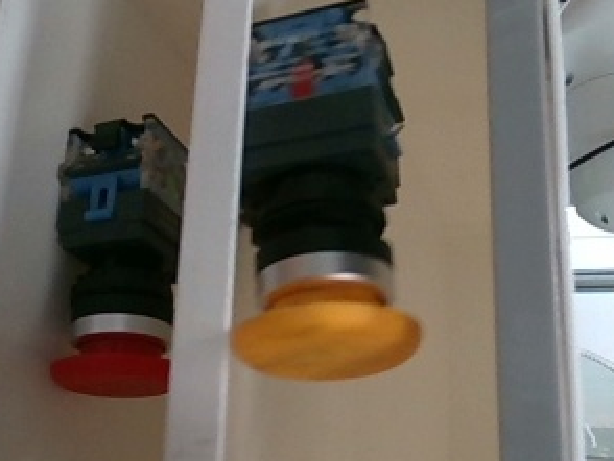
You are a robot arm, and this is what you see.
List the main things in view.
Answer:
Red push button, yellow push button, pale dividers
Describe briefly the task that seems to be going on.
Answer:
Possibly sorting or picking push buttons
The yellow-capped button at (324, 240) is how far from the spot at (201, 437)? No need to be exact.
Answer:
0.05 m
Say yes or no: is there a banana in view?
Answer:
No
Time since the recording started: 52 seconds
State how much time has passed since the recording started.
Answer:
52 seconds
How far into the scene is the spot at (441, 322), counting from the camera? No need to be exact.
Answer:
0.24 m
